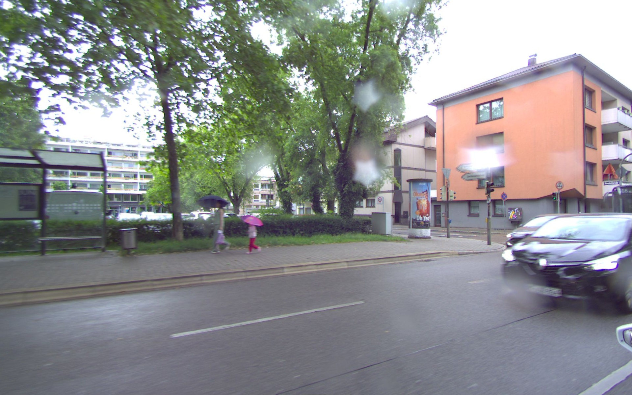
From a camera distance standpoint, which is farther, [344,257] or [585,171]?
[585,171]

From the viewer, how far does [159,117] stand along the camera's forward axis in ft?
44.0

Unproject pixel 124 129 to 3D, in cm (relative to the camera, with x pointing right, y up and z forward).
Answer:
(-833, 292, 1393)

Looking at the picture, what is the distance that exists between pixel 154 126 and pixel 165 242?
511 centimetres

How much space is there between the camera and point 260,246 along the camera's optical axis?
10145 millimetres

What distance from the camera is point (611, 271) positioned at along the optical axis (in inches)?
193

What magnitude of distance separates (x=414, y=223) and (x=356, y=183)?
3.88 m

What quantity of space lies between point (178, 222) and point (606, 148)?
103 feet

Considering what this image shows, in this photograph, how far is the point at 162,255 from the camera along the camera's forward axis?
29.7ft

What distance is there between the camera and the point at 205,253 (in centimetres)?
942

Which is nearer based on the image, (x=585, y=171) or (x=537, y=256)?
(x=537, y=256)

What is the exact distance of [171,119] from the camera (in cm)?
1430

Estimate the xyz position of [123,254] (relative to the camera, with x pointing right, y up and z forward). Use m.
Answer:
(-5.44, -1.47, 9.05)

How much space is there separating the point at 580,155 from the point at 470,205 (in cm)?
870

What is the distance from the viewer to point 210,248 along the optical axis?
10075mm

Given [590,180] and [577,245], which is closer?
[577,245]

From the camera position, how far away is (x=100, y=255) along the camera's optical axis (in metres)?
8.79

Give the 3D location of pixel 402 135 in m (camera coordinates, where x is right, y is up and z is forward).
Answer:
(10.17, 7.50, 39.19)

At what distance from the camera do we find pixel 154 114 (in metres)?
13.5

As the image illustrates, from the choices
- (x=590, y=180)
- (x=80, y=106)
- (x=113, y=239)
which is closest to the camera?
(x=80, y=106)

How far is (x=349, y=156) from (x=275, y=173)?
1354 cm

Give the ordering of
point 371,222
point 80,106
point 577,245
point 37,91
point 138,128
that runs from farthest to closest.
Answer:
1. point 371,222
2. point 138,128
3. point 37,91
4. point 80,106
5. point 577,245

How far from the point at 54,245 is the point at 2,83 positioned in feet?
20.5
